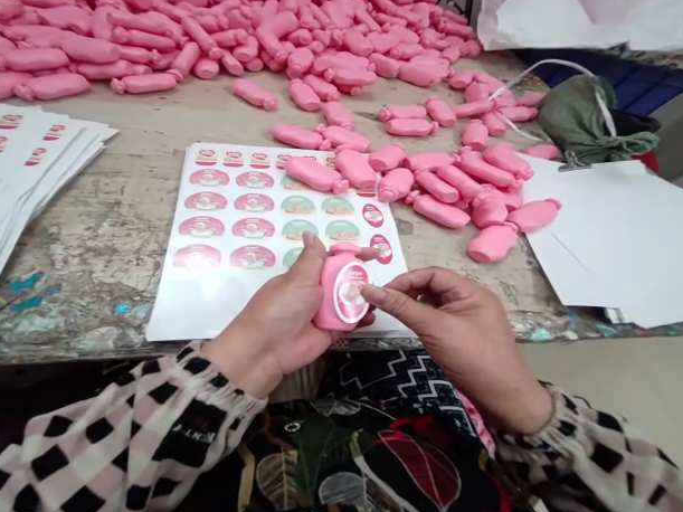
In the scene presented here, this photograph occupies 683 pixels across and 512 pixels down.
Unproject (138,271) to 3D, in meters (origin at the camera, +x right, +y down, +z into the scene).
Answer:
(-0.198, 0.019, 0.335)

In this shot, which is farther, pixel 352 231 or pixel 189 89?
pixel 189 89

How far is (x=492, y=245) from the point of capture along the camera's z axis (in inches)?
16.78

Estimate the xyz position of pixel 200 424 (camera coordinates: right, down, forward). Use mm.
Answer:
(-76, 119, 195)

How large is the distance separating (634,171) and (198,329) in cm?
69.7

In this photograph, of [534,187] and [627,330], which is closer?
[627,330]

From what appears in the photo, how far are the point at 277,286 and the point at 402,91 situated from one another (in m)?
0.627

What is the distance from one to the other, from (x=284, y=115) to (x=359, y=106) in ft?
0.506

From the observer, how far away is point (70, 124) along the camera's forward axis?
0.396 m

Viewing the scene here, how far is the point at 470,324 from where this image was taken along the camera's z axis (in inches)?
8.98

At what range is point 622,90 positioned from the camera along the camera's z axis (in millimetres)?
950

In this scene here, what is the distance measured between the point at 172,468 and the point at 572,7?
1.233 metres

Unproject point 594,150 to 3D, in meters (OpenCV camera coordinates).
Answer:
(0.418, -0.234, 0.584)

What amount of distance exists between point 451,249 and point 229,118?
1.318 ft

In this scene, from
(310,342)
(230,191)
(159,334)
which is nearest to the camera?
(310,342)

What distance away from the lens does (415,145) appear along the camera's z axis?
554mm

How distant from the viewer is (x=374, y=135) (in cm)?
54.5

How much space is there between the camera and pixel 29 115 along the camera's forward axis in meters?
0.389

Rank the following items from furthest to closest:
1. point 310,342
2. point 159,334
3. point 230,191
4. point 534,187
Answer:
point 534,187 → point 230,191 → point 159,334 → point 310,342

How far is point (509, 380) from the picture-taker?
0.709 feet

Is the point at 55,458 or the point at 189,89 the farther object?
the point at 189,89

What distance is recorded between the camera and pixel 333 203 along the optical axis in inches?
16.68

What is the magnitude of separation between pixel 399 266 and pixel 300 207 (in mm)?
145
